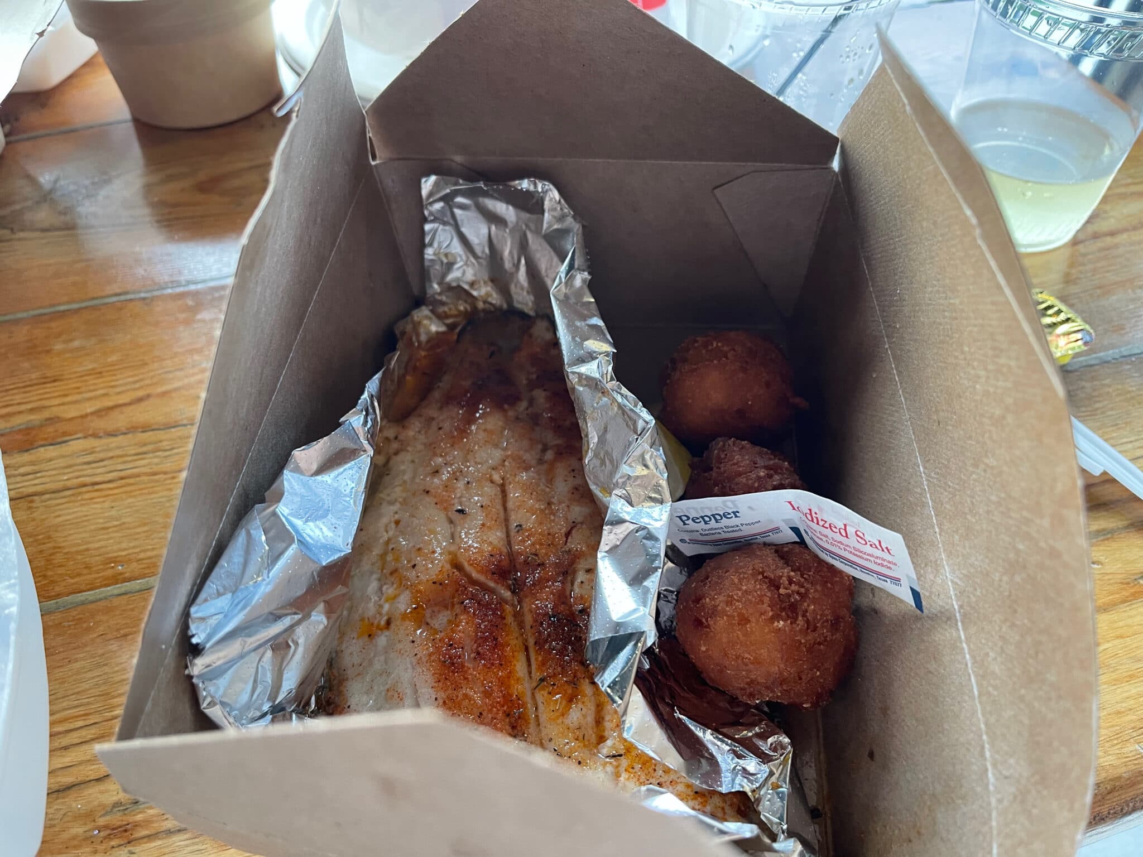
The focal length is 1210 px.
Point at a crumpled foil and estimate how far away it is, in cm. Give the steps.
Pixel: (283, 581)
Edge pixels: (222, 725), (376, 375)
Apparent size = √((376 − 222)² + (725 − 375)²) = 382 px
Physical size ≈ 10.1 cm
Distance from the camera = focal length × physical size / apparent size = 1210 × 10.1 / 382 = 32.0 cm
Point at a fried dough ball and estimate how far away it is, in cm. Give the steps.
Pixel: (769, 625)
Edge pixels: (680, 598), (854, 648)
Apparent size = √((854 − 680)² + (648 − 598)²) = 181 px
Physical size ≈ 4.8 cm
Distance from the camera = focal length × physical size / apparent size = 1210 × 4.8 / 181 = 32.1 cm
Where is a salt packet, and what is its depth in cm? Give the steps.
Pixel: (802, 529)
Edge pixels: (672, 506), (912, 563)
Apparent size = √((912 − 672)² + (563 − 506)²) = 247 px
Physical size ≈ 6.7 cm
Distance from the camera = focal length × physical size / apparent size = 1210 × 6.7 / 247 = 32.8 cm
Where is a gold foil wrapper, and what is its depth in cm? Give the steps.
Pixel: (1062, 327)
Edge pixels: (1037, 289), (1078, 352)
Apparent size = √((1078 − 1037)² + (352 − 289)²) = 75 px
Physical size ≈ 2.5 cm
Distance from the camera = focal length × physical size / apparent size = 1210 × 2.5 / 75 = 40.3 cm
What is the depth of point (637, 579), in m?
0.323
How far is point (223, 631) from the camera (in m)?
0.305
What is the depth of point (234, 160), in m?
0.487
